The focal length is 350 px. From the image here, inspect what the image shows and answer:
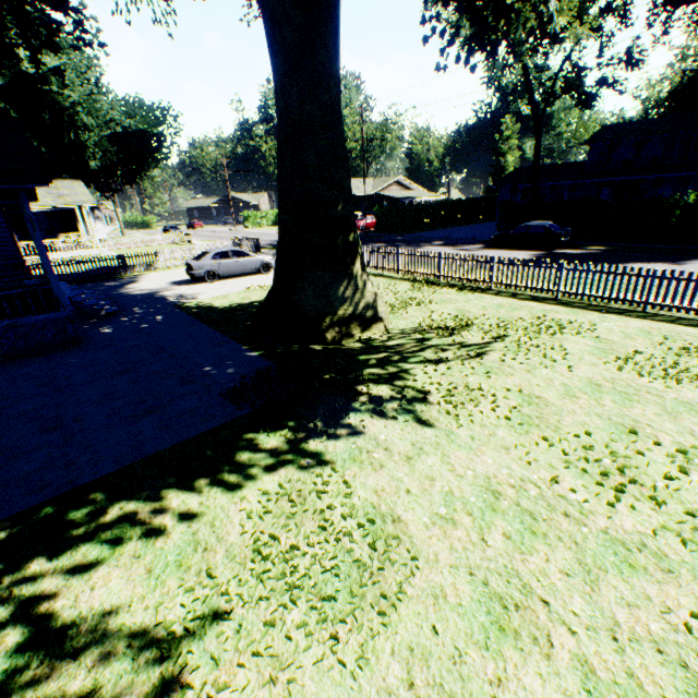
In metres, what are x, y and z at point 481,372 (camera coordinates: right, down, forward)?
(2.91, 0.51, 7.66)

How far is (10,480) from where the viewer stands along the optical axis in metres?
5.27

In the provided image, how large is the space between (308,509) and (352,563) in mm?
912

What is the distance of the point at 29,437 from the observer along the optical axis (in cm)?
628

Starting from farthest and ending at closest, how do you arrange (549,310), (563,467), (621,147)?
(621,147) → (549,310) → (563,467)

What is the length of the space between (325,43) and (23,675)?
10770 mm

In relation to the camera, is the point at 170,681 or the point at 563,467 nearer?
the point at 170,681

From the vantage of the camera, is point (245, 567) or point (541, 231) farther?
point (541, 231)

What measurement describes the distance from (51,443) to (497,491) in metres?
7.30

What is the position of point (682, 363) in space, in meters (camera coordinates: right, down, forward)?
(7.20, 0.32, 7.54)

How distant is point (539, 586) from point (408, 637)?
142 cm

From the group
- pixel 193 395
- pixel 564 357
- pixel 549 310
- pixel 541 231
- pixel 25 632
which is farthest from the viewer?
pixel 541 231

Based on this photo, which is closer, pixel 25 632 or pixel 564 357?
pixel 25 632

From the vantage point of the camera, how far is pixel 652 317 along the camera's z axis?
402 inches

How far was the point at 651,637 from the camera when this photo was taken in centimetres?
302

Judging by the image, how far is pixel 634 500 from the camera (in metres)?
4.32

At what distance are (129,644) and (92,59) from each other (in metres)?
43.0

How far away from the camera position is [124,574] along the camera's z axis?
3805 mm

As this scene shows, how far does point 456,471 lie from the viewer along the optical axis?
4953mm

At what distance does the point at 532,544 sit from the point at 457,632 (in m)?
1.34

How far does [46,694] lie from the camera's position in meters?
2.88

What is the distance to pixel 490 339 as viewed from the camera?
9.35 m

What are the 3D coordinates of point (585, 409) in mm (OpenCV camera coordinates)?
(4178, 1071, 6176)
